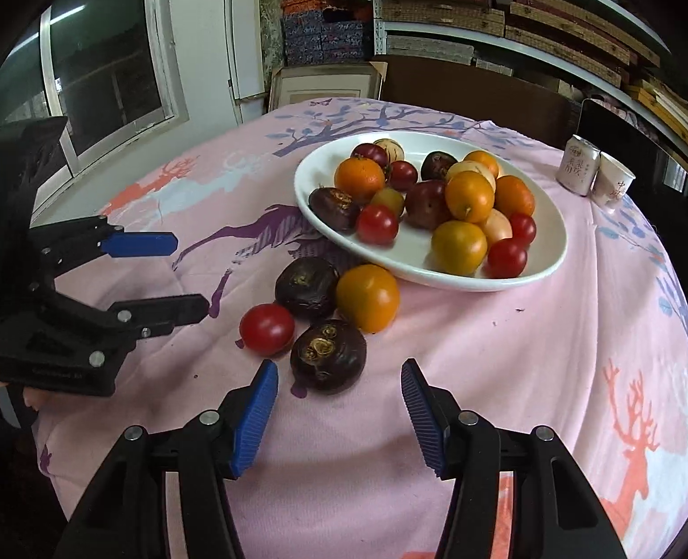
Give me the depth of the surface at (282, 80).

Somewhere near 118.5 cm.

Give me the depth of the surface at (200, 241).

Somewhere near 23.2 cm.

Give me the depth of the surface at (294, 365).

Somewhere near 13.2 cm.

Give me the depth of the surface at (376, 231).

Somewhere near 18.9 cm.

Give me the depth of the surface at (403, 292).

Somewhere near 18.2 cm.

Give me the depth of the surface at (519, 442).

Somewhere near 6.4 cm.

